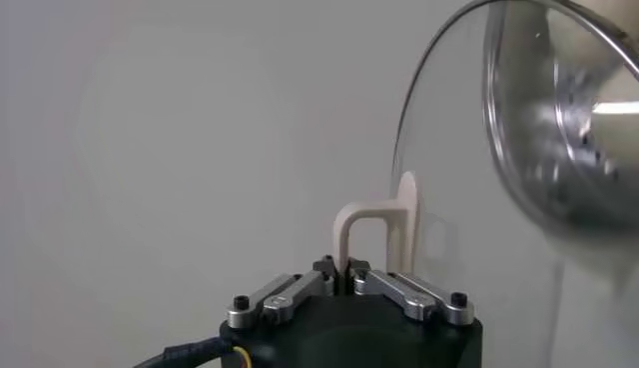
- the surface at column 126, row 331 depth value: 66 cm.
- the surface at column 351, row 164 distance from viewpoint: 55 cm.
- Euclidean distance the surface at column 351, row 164 to the surface at column 76, row 248: 55 cm.
- farther item, the surface at column 298, row 18 vs the surface at column 59, row 272: The surface at column 59, row 272.
- camera range to the surface at column 76, row 248: 63 cm.
- distance from camera to the surface at column 100, row 292: 65 cm.
